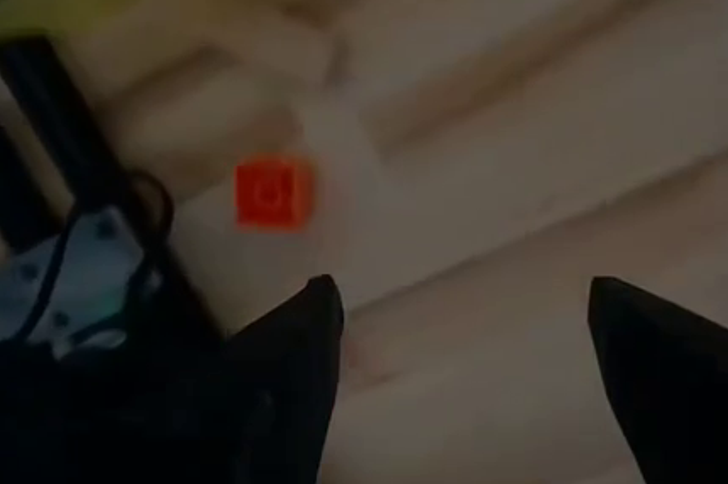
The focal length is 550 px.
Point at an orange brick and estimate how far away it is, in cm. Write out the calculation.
Pixel: (273, 195)
Endpoints: (234, 192), (314, 192)
Size in the image = 314 - 234 = 80 px
True size ≈ 3.9 cm
Depth = focal length · true size / size in the image = 550 · 3.9 / 80 = 26.8 cm
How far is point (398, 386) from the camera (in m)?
0.303
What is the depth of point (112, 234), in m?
0.283
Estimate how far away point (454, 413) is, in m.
0.302
